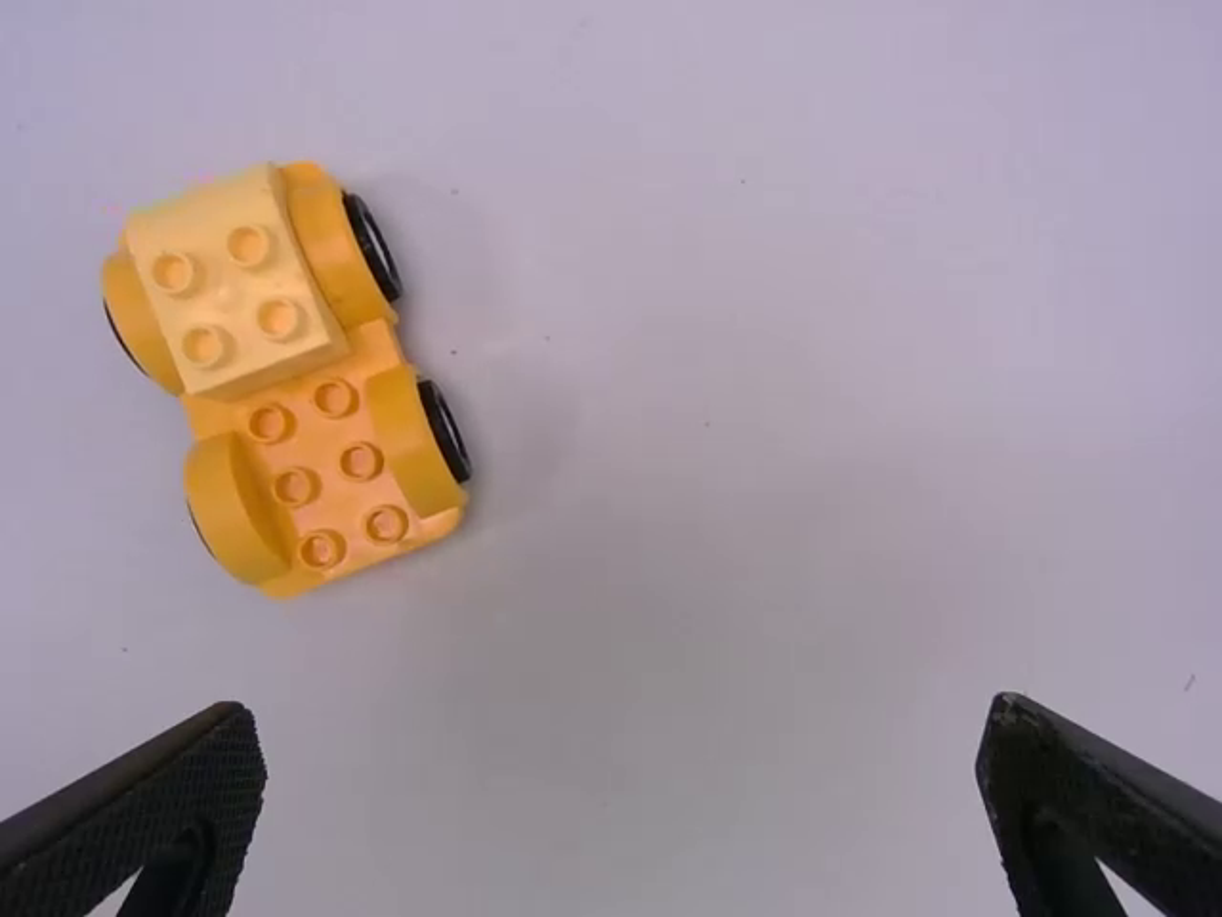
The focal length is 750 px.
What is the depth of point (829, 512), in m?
0.204
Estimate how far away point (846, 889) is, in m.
0.206
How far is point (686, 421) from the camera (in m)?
0.201
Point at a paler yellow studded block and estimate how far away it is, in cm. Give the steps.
Position in the image: (252, 287)
Endpoints: (210, 186), (360, 568)
Span in pixels = √((360 - 210)² + (568 - 186)²) = 410 px
Real span ≈ 8.8 cm
Distance = focal length · real span / span in pixels = 750 · 8.8 / 410 = 16.1 cm
